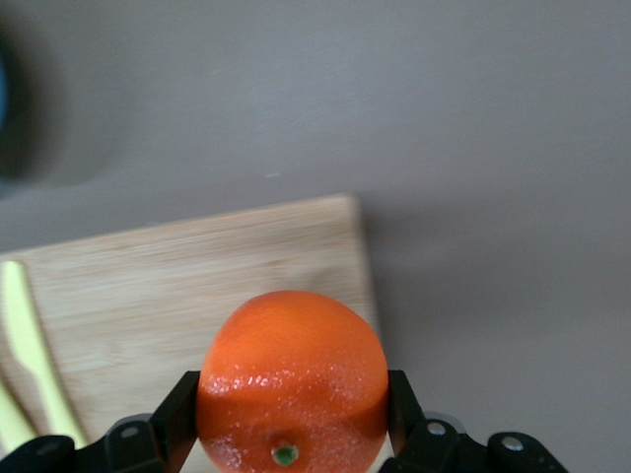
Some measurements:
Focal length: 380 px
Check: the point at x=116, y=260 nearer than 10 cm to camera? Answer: no
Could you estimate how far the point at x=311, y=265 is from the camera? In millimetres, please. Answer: It's 248 mm away.
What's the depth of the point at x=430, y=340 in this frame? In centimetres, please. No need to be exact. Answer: Roughly 27 cm from the viewpoint.
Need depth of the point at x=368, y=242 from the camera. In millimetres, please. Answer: The point at x=368, y=242 sits about 257 mm away.
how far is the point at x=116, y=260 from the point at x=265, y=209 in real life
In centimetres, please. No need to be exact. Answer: About 10 cm.
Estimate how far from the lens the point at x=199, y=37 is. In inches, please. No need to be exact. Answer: That's 9 in.
